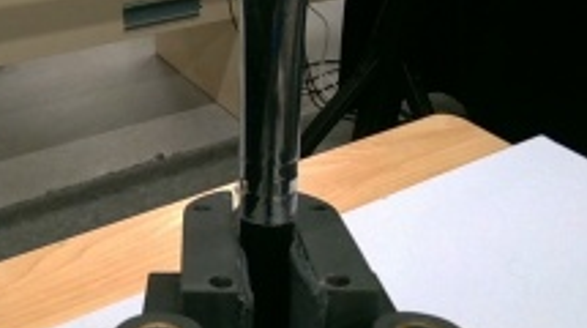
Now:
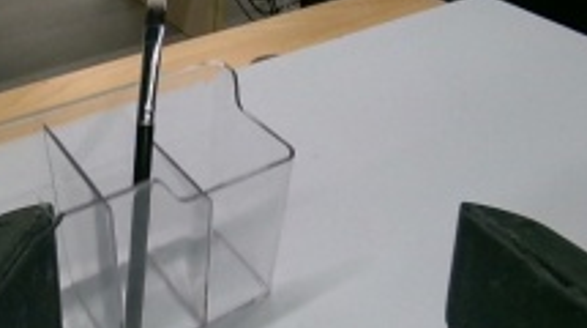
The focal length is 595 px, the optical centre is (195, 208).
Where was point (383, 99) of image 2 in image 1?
[436, 289]
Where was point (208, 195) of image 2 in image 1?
out of view
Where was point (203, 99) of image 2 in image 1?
out of view
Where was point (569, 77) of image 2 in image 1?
out of view
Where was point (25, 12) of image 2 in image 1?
[61, 78]
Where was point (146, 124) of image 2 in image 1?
out of view
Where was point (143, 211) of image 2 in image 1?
out of view
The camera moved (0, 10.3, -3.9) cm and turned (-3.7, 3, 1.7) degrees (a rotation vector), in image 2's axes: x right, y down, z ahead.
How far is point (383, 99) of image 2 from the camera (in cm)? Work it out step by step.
Same point in image 1: (436, 289)
Lens distortion: small
Corrected for the turn = (436, 289) rotated by (3.7, -3, -1.7) degrees = (401, 242)
Parallax in y = 242 − 99 = 143 px
Pixels from centre = 242 − 208 = 34 px
Depth = (focal length × move down − pixels from centre × move ahead) ÷ parallax = (595 × 10.3 − 34 × (-3.9)) ÷ 143 = (6128.5 − (-132.6)) ÷ 143 = 6261.1 ÷ 143 = 43.8 cm
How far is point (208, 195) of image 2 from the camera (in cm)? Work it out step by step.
Same point in image 1: out of view, so can't triangulate
Depth by eye ≈ 22.1 cm
